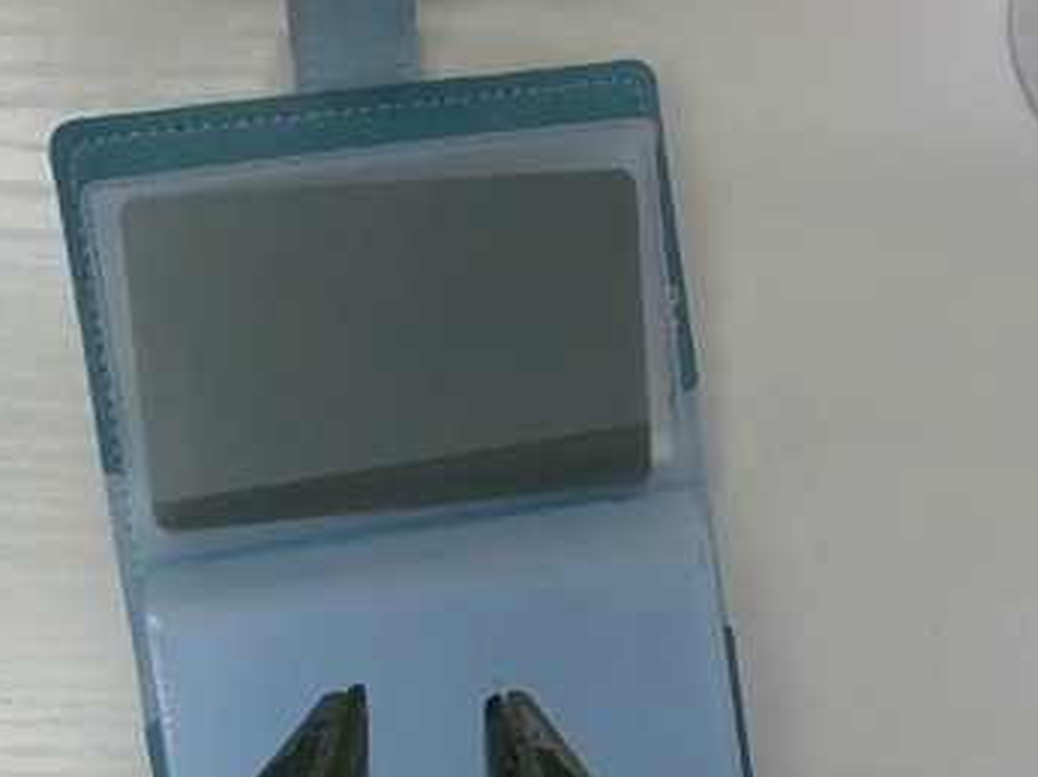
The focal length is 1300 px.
will need to grip the grey VIP card near (x=385, y=331), how wide is it
[centimetres]
Roughly 5.3 cm.

Measure longest side of the grey VIP card near (x=385, y=331). [centimetres]
Roughly 8.5 cm.

